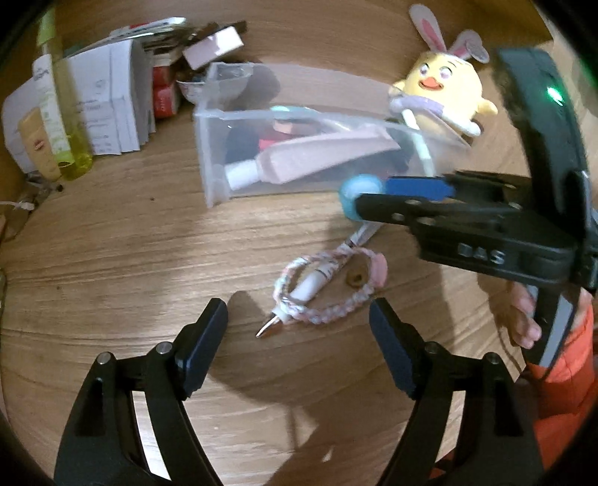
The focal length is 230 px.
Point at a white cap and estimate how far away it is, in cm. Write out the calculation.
Pixel: (242, 174)
Opposite edges: (226, 178), (258, 170)
Span in the image = √((258 − 226)² + (178 − 170)²) = 33 px
True span ≈ 2.3 cm
Distance from the camera = focal length × true span / span in the image = 230 × 2.3 / 33 = 16.0 cm
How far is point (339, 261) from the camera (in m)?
0.15
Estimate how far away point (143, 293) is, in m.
0.12
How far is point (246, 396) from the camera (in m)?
0.10
